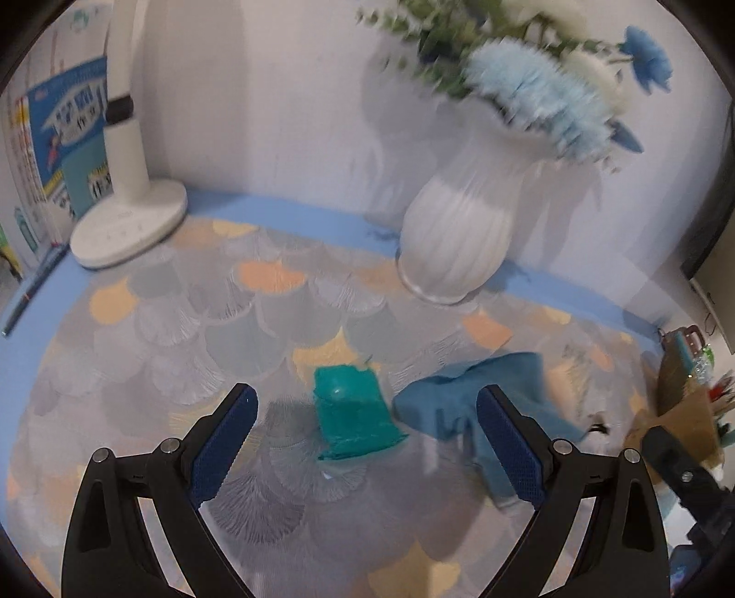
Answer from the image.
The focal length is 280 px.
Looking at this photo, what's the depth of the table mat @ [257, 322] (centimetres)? The table mat @ [257, 322] sits about 18.5 cm away.
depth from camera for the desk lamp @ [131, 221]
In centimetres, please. About 20.8 cm from the camera.
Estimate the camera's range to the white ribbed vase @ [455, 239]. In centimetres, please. 19.1 cm.
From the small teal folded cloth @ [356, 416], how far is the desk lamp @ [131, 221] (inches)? About 11.2 in, straight-line.
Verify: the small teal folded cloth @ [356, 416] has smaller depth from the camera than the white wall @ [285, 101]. yes
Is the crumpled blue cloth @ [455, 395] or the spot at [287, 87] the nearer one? The crumpled blue cloth @ [455, 395] sits closer.
